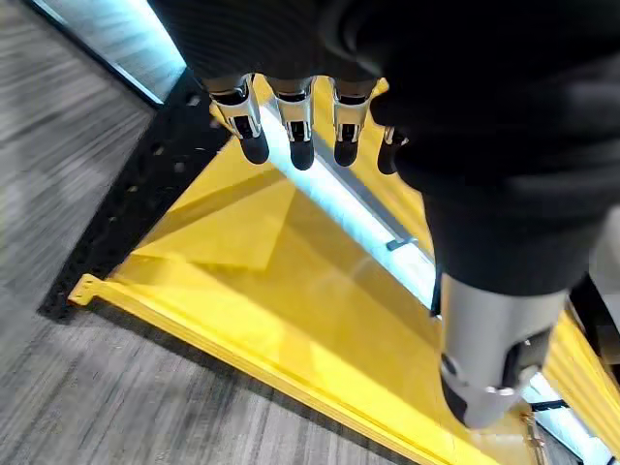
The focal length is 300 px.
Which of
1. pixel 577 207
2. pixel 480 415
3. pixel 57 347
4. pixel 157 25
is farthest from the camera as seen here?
pixel 157 25

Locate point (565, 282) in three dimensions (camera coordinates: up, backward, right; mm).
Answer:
(-6, -59, 48)

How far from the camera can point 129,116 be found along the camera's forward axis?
2.132 ft

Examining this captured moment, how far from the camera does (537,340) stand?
0.07 m

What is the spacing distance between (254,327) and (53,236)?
0.35 m

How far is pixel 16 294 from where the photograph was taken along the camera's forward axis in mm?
422

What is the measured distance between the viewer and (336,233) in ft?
2.37

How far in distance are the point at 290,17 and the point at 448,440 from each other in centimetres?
88.9

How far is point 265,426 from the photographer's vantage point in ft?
2.01

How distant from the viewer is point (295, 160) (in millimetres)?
191

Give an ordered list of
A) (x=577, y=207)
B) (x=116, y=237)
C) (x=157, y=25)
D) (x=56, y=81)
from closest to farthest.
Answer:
1. (x=577, y=207)
2. (x=116, y=237)
3. (x=56, y=81)
4. (x=157, y=25)

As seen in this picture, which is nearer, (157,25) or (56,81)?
(56,81)

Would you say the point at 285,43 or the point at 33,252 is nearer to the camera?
the point at 285,43

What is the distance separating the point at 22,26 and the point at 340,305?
81.6 centimetres

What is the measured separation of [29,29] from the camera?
0.56 metres

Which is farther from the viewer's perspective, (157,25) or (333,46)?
(157,25)

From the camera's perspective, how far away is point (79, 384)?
0.44 metres

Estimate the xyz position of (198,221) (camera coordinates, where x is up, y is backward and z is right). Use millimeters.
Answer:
(43, -453, -179)

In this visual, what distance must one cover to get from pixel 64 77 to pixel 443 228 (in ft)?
2.64

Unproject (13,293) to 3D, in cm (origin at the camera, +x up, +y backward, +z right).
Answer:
(-6.0, -42.0, -42.6)

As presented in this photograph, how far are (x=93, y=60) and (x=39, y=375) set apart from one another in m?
0.62

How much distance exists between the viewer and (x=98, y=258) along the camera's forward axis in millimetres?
309

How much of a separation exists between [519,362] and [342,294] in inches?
22.71
